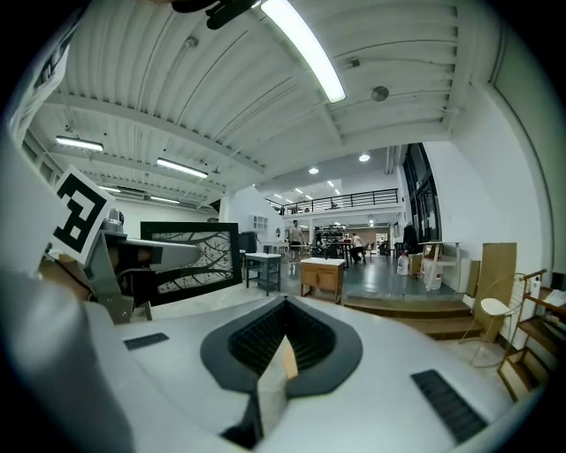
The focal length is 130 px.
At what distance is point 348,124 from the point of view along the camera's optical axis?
66.05 inches

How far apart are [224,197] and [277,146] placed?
2625 millimetres

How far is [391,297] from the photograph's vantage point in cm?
151.2

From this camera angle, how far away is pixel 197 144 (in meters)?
1.876

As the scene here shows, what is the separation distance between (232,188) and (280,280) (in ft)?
10.114

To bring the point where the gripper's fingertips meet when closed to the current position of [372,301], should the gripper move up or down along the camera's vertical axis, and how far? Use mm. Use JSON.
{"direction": "down", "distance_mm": 954}

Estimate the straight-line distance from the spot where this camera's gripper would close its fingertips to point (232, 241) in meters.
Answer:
0.140

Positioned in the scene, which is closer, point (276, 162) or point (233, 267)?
point (233, 267)

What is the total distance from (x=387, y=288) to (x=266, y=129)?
3.301 m

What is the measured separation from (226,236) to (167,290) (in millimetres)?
117

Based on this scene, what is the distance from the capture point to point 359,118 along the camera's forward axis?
1.510 metres

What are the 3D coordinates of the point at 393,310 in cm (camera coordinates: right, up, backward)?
(135.1, -98.9, -123.2)

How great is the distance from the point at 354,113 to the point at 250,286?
12.422 ft

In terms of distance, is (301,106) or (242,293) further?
(242,293)

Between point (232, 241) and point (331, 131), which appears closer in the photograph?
point (232, 241)

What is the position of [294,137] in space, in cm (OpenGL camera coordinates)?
(18.1, 164.5, -209.5)

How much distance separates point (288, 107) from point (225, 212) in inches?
132.12

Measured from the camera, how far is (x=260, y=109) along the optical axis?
4.888 feet

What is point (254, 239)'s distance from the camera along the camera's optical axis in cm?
404.3

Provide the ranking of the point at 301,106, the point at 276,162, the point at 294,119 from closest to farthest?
the point at 301,106, the point at 294,119, the point at 276,162

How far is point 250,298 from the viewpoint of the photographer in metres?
2.249

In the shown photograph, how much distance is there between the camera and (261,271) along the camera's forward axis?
2907mm

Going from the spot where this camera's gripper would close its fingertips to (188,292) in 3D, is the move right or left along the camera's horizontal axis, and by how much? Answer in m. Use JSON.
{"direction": "left", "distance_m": 0.128}

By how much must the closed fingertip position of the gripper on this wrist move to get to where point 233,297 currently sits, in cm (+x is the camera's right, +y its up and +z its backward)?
(-94.3, -118.9, -211.6)

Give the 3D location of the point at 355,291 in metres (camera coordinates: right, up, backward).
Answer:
(1.116, -0.961, -1.848)

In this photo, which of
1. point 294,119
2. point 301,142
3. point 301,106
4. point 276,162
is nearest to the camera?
point 301,106

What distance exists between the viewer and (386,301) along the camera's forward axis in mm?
1489
